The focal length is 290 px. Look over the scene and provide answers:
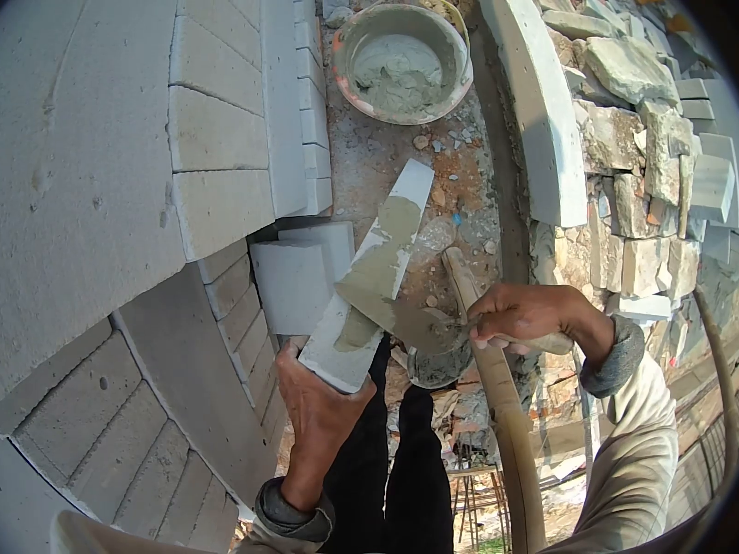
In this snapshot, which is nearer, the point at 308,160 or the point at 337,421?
the point at 337,421

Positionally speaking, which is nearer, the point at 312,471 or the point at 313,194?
the point at 312,471

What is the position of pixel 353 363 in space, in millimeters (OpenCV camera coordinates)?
(-17, 94, 300)

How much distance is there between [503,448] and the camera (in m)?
0.38

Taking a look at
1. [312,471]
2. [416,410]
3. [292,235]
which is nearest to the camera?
[312,471]

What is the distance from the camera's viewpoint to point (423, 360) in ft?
2.72

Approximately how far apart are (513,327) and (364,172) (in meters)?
0.64

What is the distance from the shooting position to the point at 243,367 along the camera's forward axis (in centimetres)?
52.2

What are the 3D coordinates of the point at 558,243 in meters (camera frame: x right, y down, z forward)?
(0.661, -0.118, 0.824)

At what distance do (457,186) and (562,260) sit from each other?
18.60 inches

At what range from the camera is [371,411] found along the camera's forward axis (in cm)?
61.0

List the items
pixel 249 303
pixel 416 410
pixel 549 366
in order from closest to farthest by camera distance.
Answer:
pixel 249 303
pixel 416 410
pixel 549 366

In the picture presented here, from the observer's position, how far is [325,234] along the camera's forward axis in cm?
73.6

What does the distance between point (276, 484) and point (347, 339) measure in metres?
0.21

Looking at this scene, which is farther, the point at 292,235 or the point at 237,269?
the point at 292,235

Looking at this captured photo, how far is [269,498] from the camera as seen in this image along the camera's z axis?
0.25m

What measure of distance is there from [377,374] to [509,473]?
46.4 cm

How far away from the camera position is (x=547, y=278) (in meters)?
0.63

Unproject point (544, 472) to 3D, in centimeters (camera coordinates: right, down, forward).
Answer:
(111.7, 116.9, 118.2)

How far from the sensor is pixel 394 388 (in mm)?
1041

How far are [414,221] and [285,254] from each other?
13.66 inches

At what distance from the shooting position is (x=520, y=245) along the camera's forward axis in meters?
0.68

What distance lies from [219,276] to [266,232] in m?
0.40
